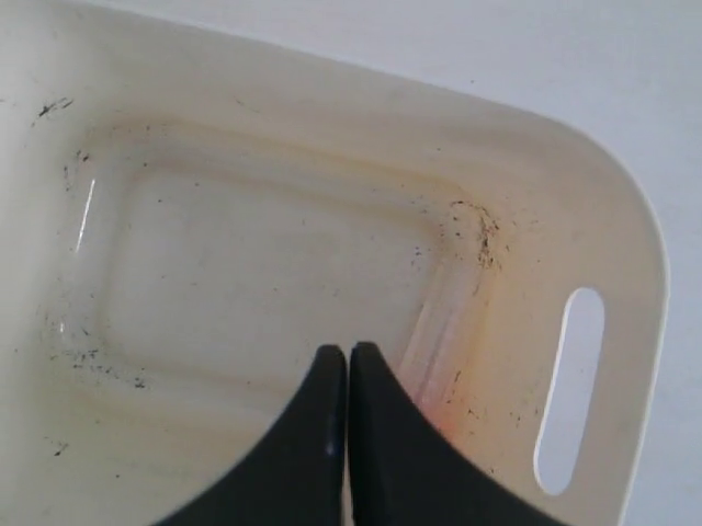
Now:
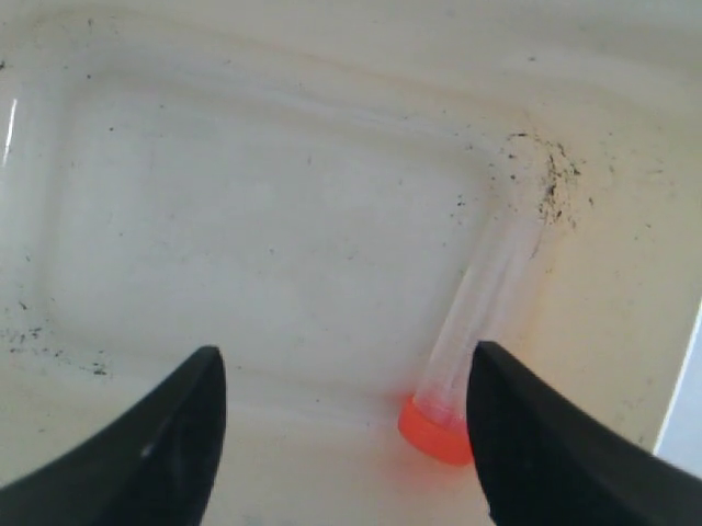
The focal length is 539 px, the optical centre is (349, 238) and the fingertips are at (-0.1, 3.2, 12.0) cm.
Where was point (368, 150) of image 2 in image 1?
[348, 214]
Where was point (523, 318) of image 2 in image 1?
[469, 340]
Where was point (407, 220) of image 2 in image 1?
[378, 266]
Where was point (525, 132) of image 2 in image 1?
[462, 200]
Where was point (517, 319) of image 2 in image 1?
[463, 340]
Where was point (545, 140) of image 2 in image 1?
[475, 205]
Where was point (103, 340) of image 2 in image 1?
[144, 359]
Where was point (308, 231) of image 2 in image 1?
[303, 275]
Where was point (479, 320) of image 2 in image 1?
[435, 342]
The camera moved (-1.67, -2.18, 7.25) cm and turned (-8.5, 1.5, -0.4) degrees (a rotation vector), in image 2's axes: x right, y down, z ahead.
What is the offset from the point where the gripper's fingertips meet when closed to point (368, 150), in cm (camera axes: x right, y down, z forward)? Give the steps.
Same point in image 1: (348, 214)
Lens distortion: small
Without the rotation = (348, 214) rotated by (8.5, -1.5, 0.4) degrees = (334, 133)
Shift in x = 334 - 368 = -34 px
Pixels from centre = 334 - 349 = -15 px
Depth = (focal length * move right - pixels from centre * move ahead) / shift = (539 * (-1.67) - (-15) * 7.25) / (-34) = (-900.13 - (-108.75)) / (-34) = -791.38 / (-34) = 23.3 cm
Right of the camera = (x - centre x) * depth / focal length = (368 - 349) * 23.3 / 539 = 0.8 cm
Down from the camera = (y - centre y) * depth / focal length = (150 - 238) * 23.3 / 539 = -3.8 cm
Offset = (right, down, depth) - fingertips = (0.8, -3.8, 23.3) - (-0.1, 3.2, 12.0) = (0.9, -7.0, 11.3) cm
If I closed now, would that point be between the fingertips? no
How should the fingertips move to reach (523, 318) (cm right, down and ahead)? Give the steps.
Same point in image 1: (469, 340)
Lens distortion: small
Without the rotation = (469, 340) rotated by (8.5, -1.5, 0.4) degrees = (452, 259)
Shift in x = 452 - 523 = -71 px
Pixels from centre = 452 - 349 = 103 px
Depth = (focal length * move right - pixels from centre * move ahead) / shift = (539 * (-1.67) - 103 * 7.25) / (-71) = (-900.13 - 746.75) / (-71) = -1646.88 / (-71) = 23.2 cm
Right of the camera = (x - centre x) * depth / focal length = (523 - 349) * 23.2 / 539 = 7.5 cm
Down from the camera = (y - centre y) * depth / focal length = (318 - 238) * 23.2 / 539 = 3.4 cm
Offset = (right, down, depth) - fingertips = (7.5, 3.4, 23.2) - (-0.1, 3.2, 12.0) = (7.6, 0.2, 11.2) cm
If I closed now, would that point be between the fingertips? no
